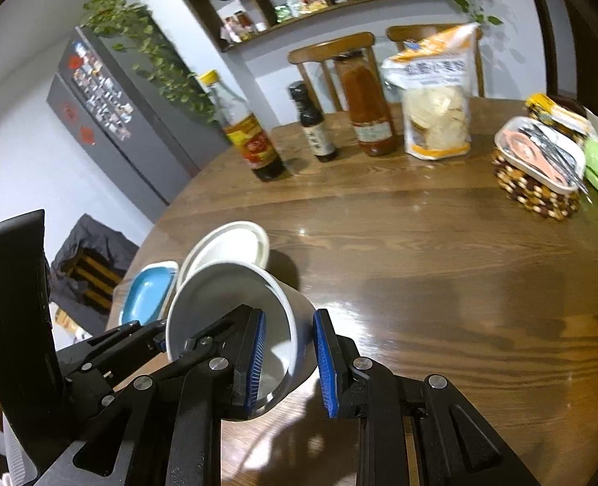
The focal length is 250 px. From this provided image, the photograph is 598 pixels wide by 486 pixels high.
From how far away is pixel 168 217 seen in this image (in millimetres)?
605

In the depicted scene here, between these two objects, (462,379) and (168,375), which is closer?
(168,375)

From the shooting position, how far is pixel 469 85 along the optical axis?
9.80 inches

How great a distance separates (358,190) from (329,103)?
108.9 centimetres

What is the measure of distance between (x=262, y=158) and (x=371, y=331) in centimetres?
35.7

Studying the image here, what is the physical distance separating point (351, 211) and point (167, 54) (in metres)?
1.44

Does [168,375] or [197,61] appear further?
[197,61]

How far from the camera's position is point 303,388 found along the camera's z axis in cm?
22.4

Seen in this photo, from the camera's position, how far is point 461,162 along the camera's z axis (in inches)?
12.71

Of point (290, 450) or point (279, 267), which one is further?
point (279, 267)

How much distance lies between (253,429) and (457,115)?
0.48m

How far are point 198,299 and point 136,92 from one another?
1329mm

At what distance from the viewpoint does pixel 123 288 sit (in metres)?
0.49

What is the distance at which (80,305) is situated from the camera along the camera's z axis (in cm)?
72.0

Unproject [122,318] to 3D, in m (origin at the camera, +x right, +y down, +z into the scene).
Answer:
(-0.332, 0.142, 0.374)

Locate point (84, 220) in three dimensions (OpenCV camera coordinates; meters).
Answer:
(-0.926, -0.106, 0.796)

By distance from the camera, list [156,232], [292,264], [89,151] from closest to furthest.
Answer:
[292,264] < [156,232] < [89,151]

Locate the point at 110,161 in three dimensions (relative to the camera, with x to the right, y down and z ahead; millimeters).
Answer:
(-1268, -569, 1293)

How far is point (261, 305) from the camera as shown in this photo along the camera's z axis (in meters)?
0.15

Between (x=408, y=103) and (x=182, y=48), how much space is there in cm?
140.2

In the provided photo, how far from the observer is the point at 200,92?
3.951ft

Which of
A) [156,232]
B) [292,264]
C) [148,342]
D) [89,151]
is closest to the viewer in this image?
[148,342]

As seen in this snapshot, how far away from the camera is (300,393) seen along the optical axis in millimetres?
222
